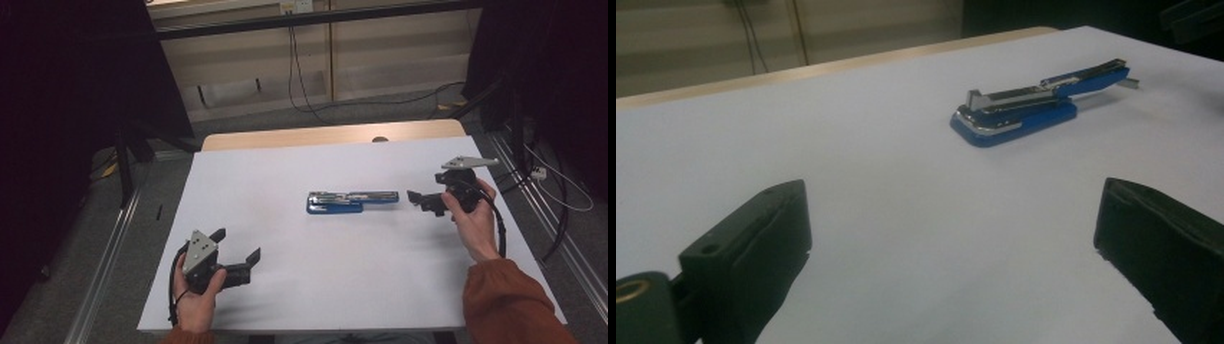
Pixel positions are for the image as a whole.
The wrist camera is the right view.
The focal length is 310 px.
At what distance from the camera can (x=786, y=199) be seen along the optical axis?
7.9cm

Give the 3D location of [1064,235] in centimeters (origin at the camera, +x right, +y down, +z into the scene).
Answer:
(9.6, 4.2, 20.7)

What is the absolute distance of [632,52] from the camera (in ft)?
3.445

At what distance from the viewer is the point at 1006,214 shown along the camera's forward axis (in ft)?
0.725

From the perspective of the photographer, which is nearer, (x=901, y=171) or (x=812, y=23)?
(x=901, y=171)

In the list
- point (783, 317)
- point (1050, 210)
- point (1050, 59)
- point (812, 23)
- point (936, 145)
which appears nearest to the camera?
point (783, 317)

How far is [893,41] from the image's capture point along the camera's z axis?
1.596 m

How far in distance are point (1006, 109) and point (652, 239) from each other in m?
0.289

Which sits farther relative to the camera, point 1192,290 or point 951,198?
point 951,198

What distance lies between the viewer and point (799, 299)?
0.558ft

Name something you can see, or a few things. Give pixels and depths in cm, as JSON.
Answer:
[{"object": "stapler", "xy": [1032, 104], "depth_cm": 30.4}]

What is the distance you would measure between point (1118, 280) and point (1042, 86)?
0.201 m

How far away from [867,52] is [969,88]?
4.338 feet

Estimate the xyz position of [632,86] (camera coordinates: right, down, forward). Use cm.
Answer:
(-101.3, -30.2, 108.9)

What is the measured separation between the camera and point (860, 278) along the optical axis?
0.180 m

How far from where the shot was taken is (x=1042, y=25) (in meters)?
1.046

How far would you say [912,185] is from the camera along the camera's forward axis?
0.796 ft
